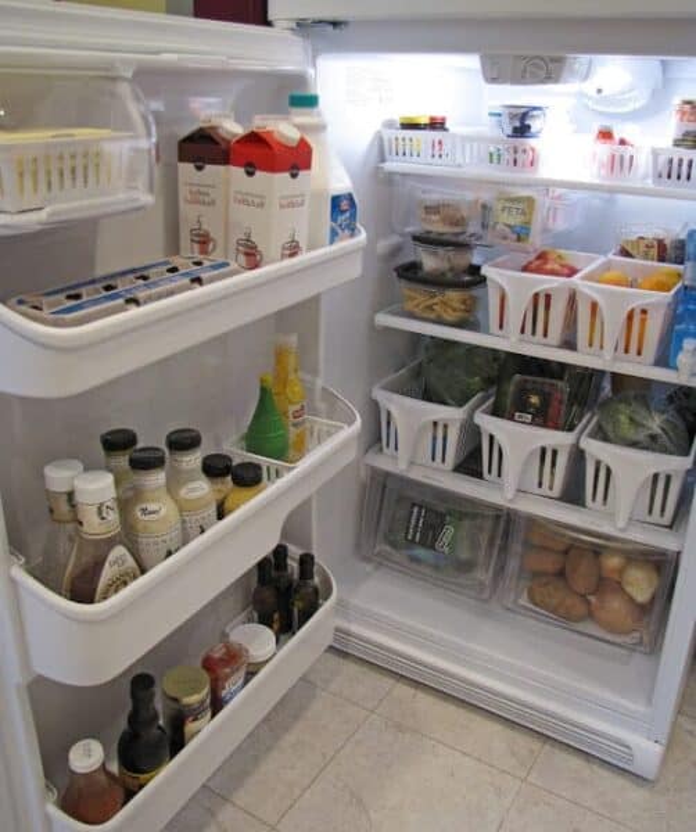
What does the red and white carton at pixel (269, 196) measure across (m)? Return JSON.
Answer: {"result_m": 0.1}
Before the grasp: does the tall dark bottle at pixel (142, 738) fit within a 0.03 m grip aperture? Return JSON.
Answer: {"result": false}
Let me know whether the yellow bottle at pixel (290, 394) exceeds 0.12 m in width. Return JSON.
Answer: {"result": false}
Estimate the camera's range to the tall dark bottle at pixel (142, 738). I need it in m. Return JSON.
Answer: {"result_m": 1.9}
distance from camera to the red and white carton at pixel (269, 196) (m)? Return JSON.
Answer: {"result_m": 1.8}
